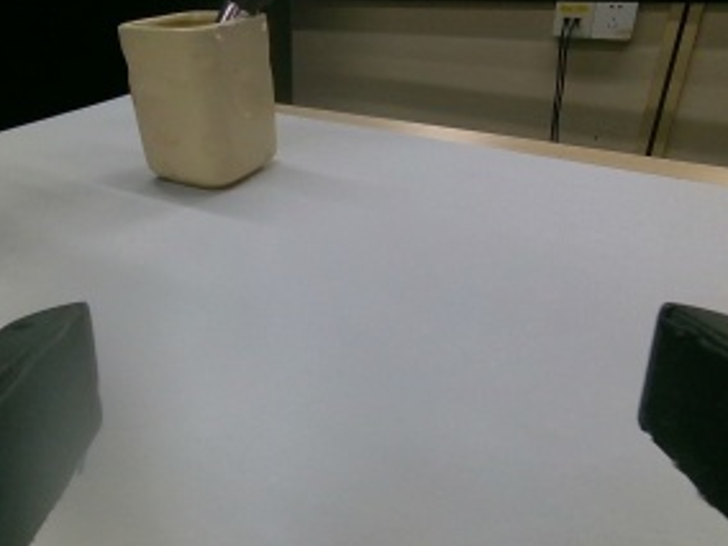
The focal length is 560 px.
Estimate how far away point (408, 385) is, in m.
0.217
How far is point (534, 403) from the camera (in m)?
0.205
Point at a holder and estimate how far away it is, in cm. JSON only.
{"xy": [201, 98], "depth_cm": 36.1}
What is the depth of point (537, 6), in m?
1.304
